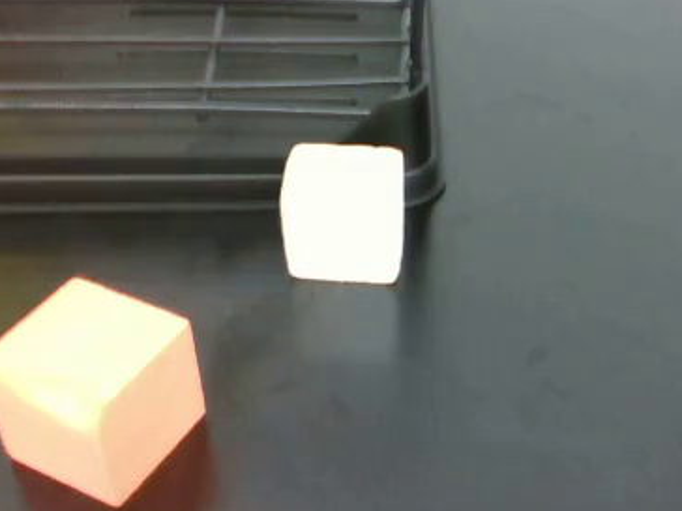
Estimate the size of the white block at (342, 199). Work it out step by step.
Real span ≈ 4.4 cm
Endpoints: (342, 145), (342, 281)
Span in the image = 281 - 145 = 136 px
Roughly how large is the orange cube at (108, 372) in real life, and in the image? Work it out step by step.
Real span ≈ 5.4 cm
Endpoints: (20, 461), (169, 312)
Span in the image = √((169 - 20)² + (461 - 312)²) = 211 px
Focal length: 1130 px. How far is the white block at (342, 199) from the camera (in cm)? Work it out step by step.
Depth = focal length · real span / span in the image = 1130 · 4.4 / 136 = 36.6 cm
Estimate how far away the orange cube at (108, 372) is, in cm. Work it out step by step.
Depth = focal length · real span / span in the image = 1130 · 5.4 / 211 = 28.9 cm
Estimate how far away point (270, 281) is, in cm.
36.5
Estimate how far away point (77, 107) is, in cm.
38.5
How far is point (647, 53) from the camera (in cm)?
49.8
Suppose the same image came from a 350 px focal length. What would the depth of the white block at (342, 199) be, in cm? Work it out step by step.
Depth = focal length · real span / span in the image = 350 · 4.4 / 136 = 11.3 cm
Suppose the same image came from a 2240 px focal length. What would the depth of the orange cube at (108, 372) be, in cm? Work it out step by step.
Depth = focal length · real span / span in the image = 2240 · 5.4 / 211 = 57.3 cm
